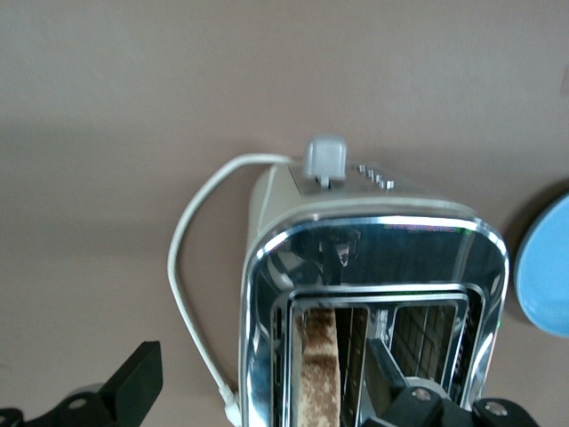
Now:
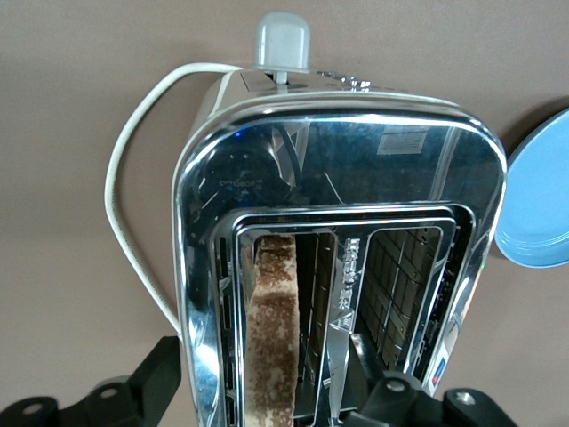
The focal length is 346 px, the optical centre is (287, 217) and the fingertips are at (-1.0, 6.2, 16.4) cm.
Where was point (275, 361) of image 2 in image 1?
[322, 411]
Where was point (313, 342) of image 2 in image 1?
[348, 399]
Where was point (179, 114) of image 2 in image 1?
[233, 195]
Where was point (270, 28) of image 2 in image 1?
[316, 145]
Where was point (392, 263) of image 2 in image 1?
[418, 331]
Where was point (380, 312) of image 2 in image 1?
[409, 374]
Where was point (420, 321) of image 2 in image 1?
[443, 383]
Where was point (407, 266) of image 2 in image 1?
[431, 333]
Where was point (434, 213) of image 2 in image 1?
[449, 291]
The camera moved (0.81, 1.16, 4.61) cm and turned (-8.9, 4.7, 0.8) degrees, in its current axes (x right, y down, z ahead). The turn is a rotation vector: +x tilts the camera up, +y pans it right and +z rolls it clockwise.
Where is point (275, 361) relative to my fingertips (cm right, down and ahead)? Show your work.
Match in image 1: (322, 411)
Lens distortion: small
Without the rotation = (322, 411) rotated by (8.9, -4.7, -0.8) degrees = (294, 345)
Disparity in x = 294 - 275 = 19 px
Pixels from centre = 294 - 287 = 7 px
Depth = (focal length * move right - pixels from centre * move ahead) / disparity = (346 * 0.81 - 7 * 4.61) / 19 = (280.26 - 32.27) / 19 = 247.99 / 19 = 13.1 cm
Right of the camera = (x - centre x) * depth / focal length = (275 - 287) * 13.1 / 346 = -0.5 cm
Down from the camera = (y - centre y) * depth / focal length = (361 - 217) * 13.1 / 346 = 5.5 cm
Offset = (right, down, depth) - fingertips = (-0.5, 5.5, 13.1) - (-1.0, 6.2, 16.4) = (0.5, -0.7, -3.3) cm
Between the fingers? maybe
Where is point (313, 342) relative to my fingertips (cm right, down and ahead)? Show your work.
Match in image 1: (348, 399)
Lens distortion: small
Without the rotation = (348, 399) rotated by (8.9, -4.7, -0.8) degrees = (318, 333)
Disparity in y = 333 - 342 = -9 px, too small to triangulate
Depth: about 18.8 cm
Right of the camera = (x - centre x) * depth / focal length = (313 - 287) * 18.8 / 346 = 1.4 cm
Down from the camera = (y - centre y) * depth / focal length = (342 - 217) * 18.8 / 346 = 6.8 cm
Offset = (right, down, depth) - fingertips = (1.4, 6.8, 18.8) - (-1.0, 6.2, 16.4) = (2.4, 0.6, 2.4) cm
Between the fingers? no
